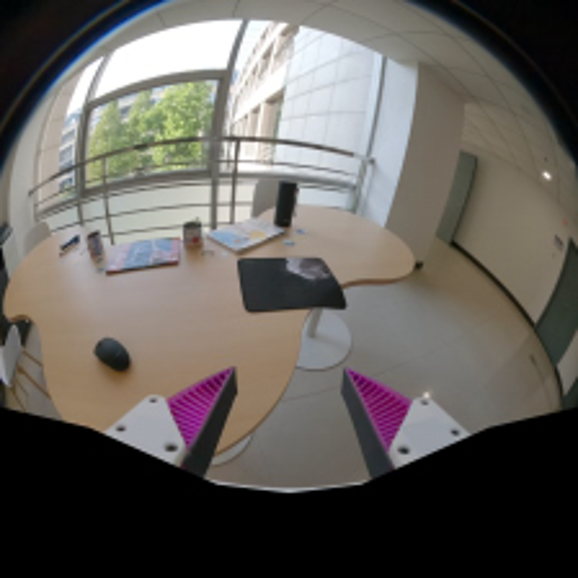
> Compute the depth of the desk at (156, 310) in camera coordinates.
0.49 m
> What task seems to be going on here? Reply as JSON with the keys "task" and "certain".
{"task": "possibly moving the computer mouse or mouse pad on the table", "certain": false}
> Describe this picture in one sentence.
A fisheye view shows an open gripper with pink-purple ribbed fingers in front of a curvy wooden table holding a black mouse, a black mat, a mug, books or magazines and a dark upright cylinder, with large windows and a metal railing behind it.
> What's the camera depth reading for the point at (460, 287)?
2.43 m
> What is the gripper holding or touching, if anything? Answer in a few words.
Nothing, it's open and empty.
